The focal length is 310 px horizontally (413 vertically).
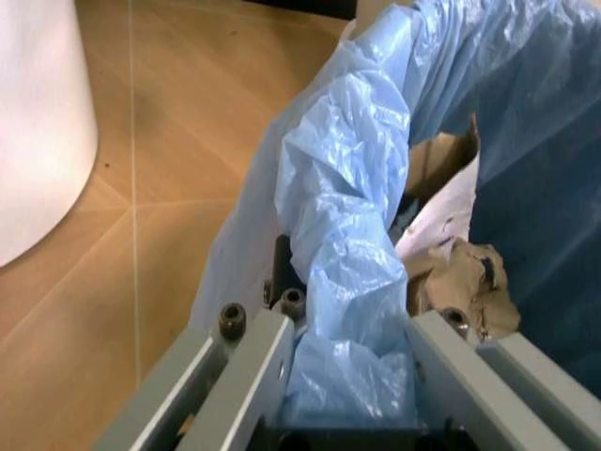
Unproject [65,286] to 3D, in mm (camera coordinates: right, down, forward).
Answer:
(-286, 55, 368)

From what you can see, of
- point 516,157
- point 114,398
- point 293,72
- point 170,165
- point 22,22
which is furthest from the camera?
point 293,72

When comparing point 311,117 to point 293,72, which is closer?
point 311,117

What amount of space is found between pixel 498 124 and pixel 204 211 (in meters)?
0.390

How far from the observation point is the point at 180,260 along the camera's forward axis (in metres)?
0.426

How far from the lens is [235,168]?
0.522 m

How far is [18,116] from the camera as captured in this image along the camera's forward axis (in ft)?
0.934

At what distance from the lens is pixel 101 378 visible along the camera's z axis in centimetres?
34.2

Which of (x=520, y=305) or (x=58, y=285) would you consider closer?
(x=520, y=305)

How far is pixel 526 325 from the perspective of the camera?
0.223 metres

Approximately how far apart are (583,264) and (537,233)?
27mm

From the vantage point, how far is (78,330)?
353 millimetres

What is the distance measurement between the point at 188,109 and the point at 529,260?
52.1cm

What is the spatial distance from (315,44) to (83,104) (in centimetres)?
54.2

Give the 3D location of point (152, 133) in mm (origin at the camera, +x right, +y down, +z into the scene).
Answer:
(-242, -114, 499)

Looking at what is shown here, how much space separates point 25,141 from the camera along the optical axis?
30.2cm

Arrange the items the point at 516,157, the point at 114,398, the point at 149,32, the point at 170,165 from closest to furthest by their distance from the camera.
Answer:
the point at 516,157 < the point at 114,398 < the point at 170,165 < the point at 149,32

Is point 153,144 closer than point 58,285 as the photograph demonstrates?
No

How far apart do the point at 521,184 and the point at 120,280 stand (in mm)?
429

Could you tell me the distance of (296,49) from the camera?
726 mm

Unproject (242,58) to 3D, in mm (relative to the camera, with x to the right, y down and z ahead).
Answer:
(-122, -269, 650)

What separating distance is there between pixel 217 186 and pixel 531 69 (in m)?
0.420

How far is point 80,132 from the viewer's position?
0.384m
